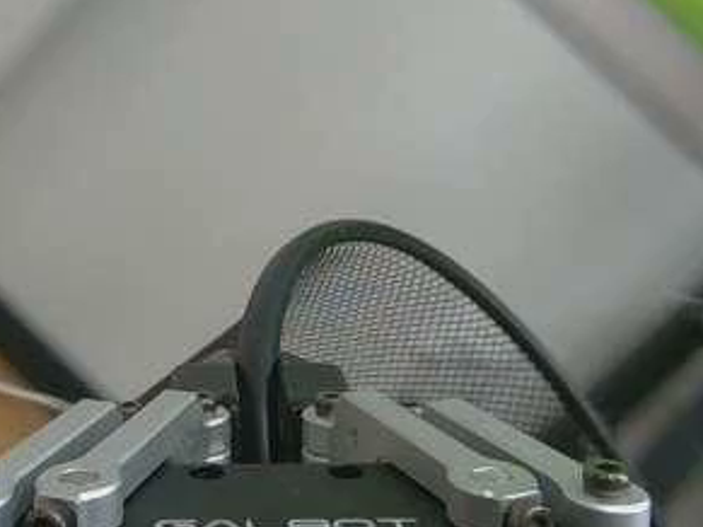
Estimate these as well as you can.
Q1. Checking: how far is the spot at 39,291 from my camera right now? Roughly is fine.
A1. Roughly 107 cm

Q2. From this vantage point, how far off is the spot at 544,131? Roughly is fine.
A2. Roughly 104 cm

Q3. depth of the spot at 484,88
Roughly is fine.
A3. Roughly 103 cm

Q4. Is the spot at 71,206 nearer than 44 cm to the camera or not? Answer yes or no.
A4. No

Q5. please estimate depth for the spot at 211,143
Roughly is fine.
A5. Roughly 104 cm

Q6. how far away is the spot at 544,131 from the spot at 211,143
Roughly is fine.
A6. Roughly 36 cm

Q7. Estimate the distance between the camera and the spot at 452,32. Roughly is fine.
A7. Roughly 101 cm

